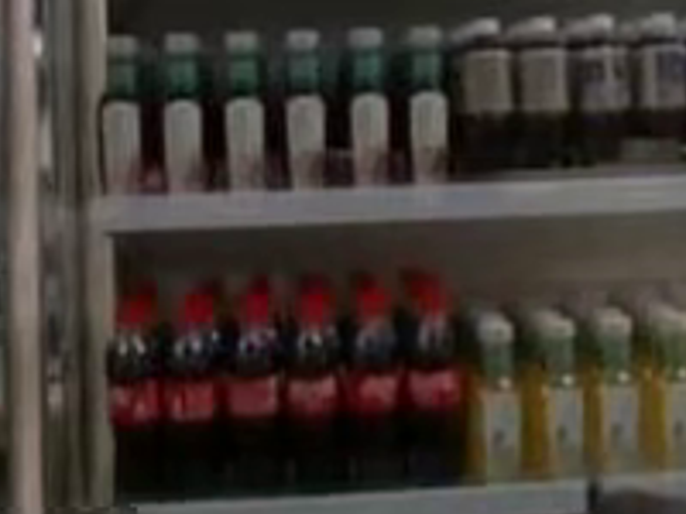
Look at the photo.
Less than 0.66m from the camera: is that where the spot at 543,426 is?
No

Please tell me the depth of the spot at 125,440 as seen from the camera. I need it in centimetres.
Close to 132.7cm.

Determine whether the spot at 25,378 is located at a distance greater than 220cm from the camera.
No

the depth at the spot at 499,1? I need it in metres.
I'd say 1.651m.

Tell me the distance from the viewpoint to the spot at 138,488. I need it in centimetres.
The spot at 138,488 sits about 133.0cm away.

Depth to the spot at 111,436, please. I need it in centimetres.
Close to 133.2cm.

